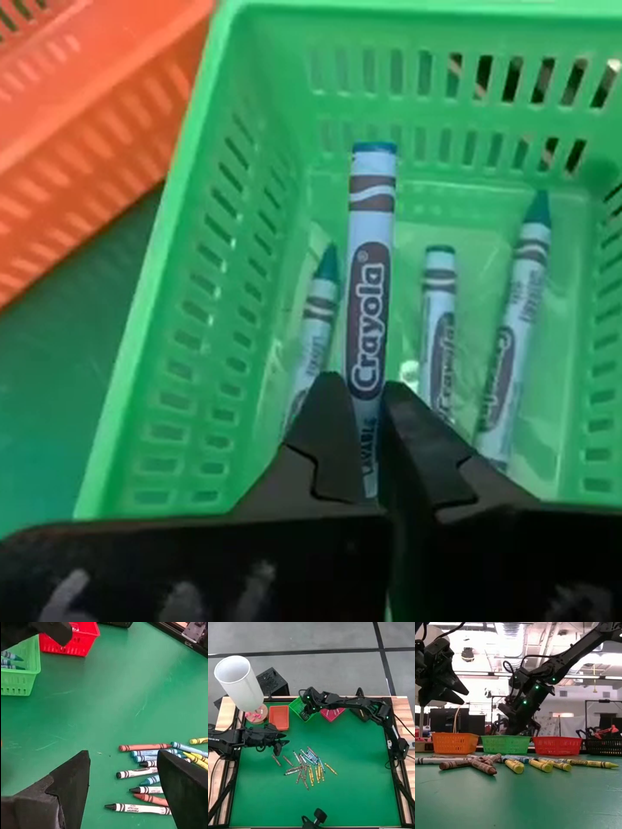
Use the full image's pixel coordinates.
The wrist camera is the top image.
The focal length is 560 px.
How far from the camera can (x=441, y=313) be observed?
5.75 inches

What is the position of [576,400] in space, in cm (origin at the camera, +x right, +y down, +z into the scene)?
(6.9, 2.3, 14.5)

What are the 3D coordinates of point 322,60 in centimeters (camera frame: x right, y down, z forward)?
(0.3, -6.3, 14.2)

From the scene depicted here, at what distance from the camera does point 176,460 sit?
0.131 metres

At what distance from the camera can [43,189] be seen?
0.149 m

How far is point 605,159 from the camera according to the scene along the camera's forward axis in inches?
5.92

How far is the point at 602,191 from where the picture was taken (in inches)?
6.22

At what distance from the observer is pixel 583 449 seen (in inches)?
5.43

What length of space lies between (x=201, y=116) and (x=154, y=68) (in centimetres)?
2.6

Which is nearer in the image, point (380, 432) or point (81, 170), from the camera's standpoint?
point (380, 432)

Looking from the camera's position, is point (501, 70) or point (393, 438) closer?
point (393, 438)

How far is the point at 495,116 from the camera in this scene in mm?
147

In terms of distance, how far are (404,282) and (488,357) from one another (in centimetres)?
3.2

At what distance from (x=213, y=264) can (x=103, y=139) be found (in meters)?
0.047

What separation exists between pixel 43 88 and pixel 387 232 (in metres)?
0.168

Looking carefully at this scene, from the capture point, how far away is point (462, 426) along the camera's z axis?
152mm

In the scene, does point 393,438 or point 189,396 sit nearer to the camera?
point 393,438

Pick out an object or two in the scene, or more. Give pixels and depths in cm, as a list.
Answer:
- green tray (150, 398): 12.0 cm
